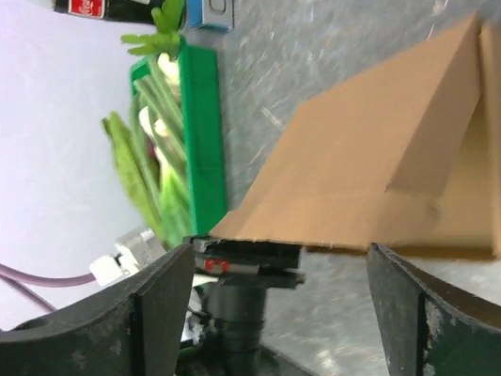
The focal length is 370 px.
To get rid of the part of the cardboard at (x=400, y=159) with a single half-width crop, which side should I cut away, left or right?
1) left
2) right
2)
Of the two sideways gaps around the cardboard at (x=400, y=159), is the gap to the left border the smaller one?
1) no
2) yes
1)
